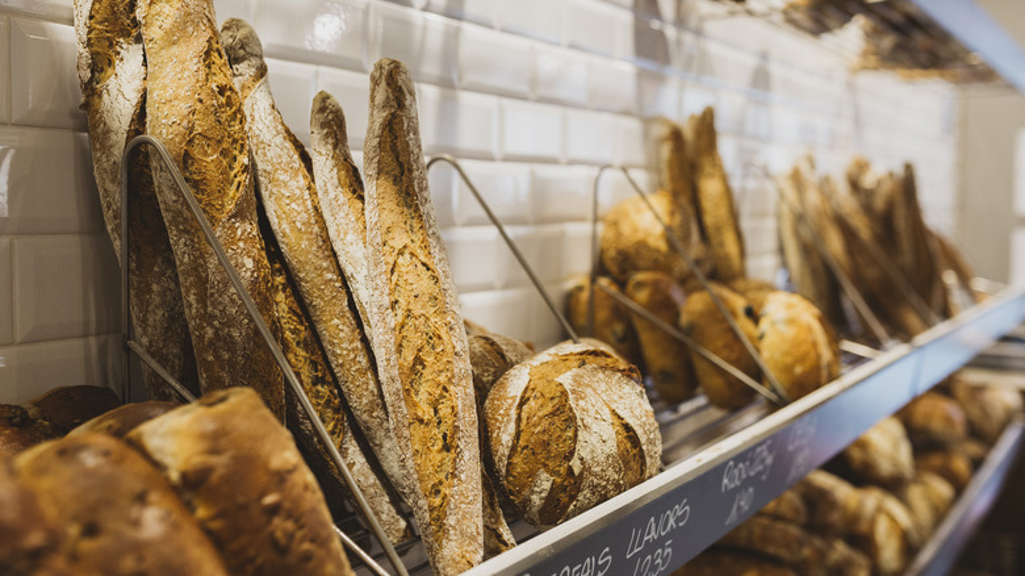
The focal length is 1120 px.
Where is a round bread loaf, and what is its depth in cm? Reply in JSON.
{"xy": [570, 432], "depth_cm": 102.1}
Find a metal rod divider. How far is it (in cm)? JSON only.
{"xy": [507, 242], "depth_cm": 120.3}
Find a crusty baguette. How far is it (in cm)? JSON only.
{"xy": [308, 251], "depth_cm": 100.3}
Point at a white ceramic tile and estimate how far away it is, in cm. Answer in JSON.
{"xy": [47, 86], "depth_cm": 99.2}
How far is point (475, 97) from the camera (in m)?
1.404
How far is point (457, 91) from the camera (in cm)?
137.9
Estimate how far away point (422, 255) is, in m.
1.000
